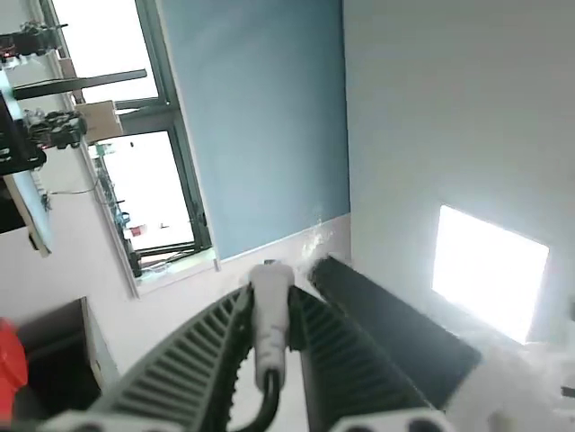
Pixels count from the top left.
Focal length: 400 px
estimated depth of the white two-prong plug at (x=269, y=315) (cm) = 11
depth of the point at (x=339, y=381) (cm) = 9
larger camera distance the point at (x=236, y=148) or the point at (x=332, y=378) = point at (x=236, y=148)
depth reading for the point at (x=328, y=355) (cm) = 10
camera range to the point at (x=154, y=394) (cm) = 8
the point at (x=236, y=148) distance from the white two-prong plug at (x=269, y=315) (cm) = 142
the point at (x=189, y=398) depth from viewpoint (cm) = 8
